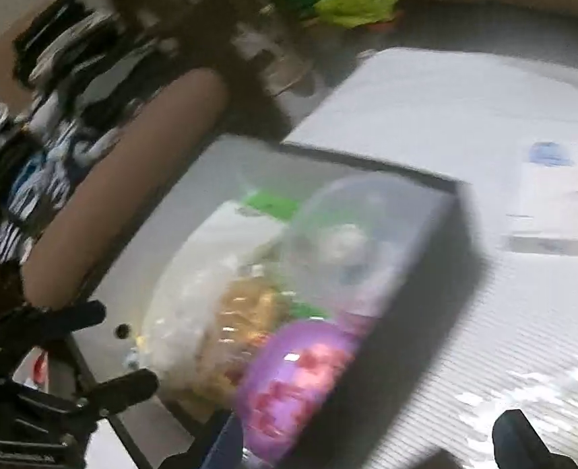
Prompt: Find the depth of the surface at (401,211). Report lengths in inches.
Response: 10.6 inches

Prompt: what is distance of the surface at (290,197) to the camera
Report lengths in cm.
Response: 48.4 centimetres

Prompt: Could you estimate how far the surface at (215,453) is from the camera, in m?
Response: 0.091 metres

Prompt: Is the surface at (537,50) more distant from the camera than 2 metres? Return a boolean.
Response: False

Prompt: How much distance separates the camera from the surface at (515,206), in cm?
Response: 32.3 centimetres

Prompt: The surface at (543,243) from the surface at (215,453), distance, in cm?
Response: 31.2 centimetres

